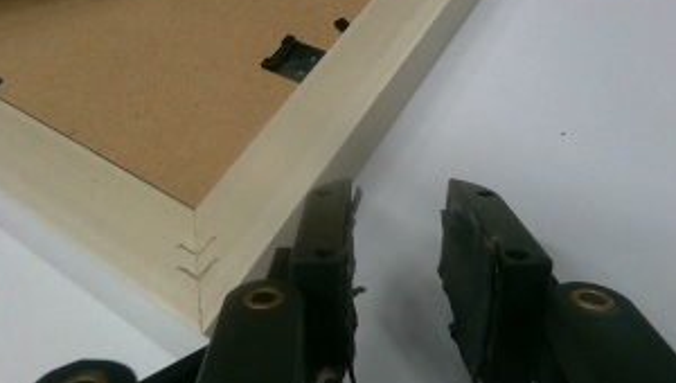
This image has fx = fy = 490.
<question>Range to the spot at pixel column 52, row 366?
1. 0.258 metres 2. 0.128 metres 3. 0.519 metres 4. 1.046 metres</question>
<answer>2. 0.128 metres</answer>
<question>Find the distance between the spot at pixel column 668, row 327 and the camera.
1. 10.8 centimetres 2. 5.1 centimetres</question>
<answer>1. 10.8 centimetres</answer>
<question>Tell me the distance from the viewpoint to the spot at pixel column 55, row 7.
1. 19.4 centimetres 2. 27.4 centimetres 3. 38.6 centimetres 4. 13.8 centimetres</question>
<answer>1. 19.4 centimetres</answer>
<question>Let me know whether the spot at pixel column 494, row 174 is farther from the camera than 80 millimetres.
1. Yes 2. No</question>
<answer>1. Yes</answer>
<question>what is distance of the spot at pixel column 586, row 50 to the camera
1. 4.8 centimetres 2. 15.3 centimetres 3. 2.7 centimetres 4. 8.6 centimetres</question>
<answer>2. 15.3 centimetres</answer>
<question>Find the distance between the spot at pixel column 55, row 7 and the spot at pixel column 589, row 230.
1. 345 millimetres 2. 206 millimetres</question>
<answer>2. 206 millimetres</answer>
